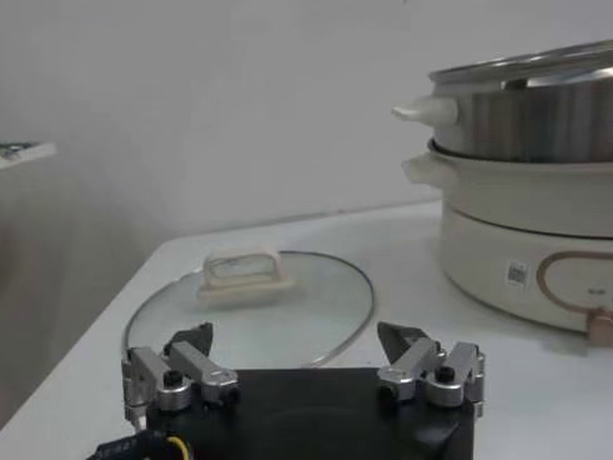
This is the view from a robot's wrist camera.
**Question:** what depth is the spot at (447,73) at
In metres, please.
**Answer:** The camera is 0.377 metres from the spot at (447,73).

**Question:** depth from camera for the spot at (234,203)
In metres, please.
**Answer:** Around 0.749 metres.

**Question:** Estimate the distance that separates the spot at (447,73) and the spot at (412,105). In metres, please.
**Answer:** 0.041 metres or so.

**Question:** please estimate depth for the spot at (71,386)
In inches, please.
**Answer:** The depth is 14.8 inches.

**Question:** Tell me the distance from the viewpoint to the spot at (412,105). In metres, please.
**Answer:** The spot at (412,105) sits about 0.404 metres away.

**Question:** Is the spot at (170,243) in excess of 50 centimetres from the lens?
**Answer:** Yes

